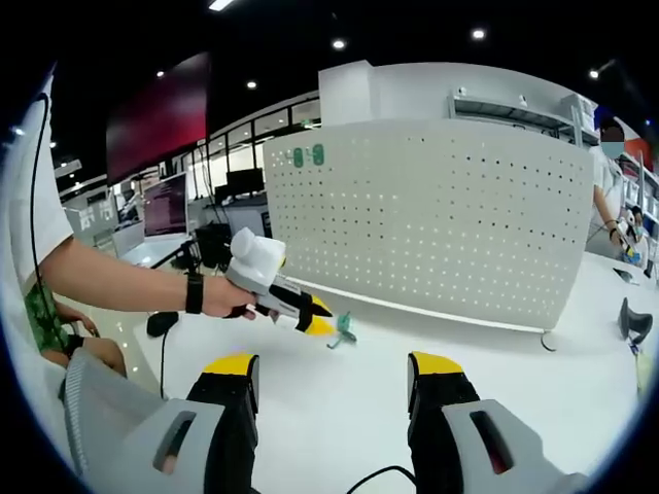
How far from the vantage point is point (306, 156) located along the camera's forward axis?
424mm

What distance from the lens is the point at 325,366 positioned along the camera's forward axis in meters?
0.314

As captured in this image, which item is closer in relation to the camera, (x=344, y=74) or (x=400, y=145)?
(x=400, y=145)

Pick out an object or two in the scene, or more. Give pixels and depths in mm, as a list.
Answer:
- hook (343, 329): 389 mm
- pegboard (432, 226): 350 mm

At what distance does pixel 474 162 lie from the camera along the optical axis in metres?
0.271

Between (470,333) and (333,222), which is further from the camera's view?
(333,222)

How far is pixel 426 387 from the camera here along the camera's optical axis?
6.8 centimetres

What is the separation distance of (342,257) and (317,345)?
0.196 meters

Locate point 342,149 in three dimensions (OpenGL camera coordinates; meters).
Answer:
(0.017, 0.200, -0.380)

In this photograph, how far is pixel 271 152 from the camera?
1.529ft

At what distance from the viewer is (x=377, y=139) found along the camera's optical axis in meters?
0.340

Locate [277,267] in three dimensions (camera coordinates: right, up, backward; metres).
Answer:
(-0.074, -0.016, -0.281)

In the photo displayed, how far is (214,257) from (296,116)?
9.479ft

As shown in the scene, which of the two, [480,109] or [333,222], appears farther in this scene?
[480,109]

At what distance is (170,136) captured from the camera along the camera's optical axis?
46.6 cm

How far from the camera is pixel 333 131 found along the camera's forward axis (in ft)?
1.226

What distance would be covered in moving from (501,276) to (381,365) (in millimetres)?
267

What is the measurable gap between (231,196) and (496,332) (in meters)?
3.030
